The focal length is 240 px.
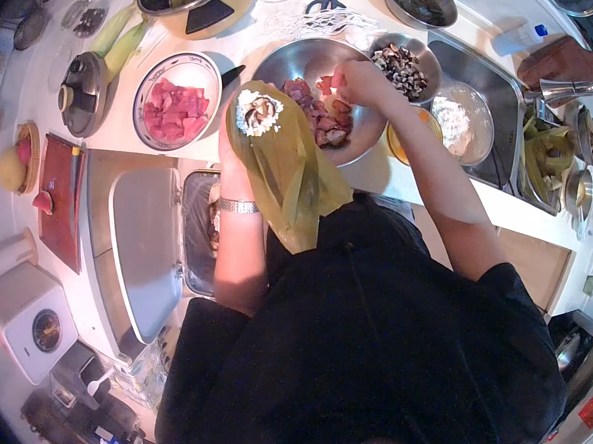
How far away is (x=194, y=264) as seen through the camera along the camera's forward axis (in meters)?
0.655

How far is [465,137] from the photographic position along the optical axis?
653 mm

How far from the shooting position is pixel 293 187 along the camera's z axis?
24.0cm

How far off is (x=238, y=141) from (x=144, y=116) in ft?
0.945

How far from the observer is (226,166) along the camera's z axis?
0.970ft

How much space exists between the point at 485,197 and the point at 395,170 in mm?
313

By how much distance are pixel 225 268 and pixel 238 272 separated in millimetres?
21

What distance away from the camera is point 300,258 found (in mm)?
314

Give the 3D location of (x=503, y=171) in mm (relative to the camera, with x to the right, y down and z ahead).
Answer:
(626, -154, 520)

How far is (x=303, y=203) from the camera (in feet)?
0.815

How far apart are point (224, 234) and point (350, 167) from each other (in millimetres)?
320

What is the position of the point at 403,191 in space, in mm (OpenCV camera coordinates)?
(233, -66, 490)

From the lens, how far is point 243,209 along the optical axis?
0.303m

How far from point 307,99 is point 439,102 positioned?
53.9 centimetres

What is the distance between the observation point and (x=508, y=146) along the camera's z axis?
0.512 meters

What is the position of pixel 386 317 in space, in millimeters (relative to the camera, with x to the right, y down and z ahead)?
(117, 128, 287)

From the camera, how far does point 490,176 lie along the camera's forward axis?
0.545 m

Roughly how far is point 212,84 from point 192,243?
42.6 centimetres
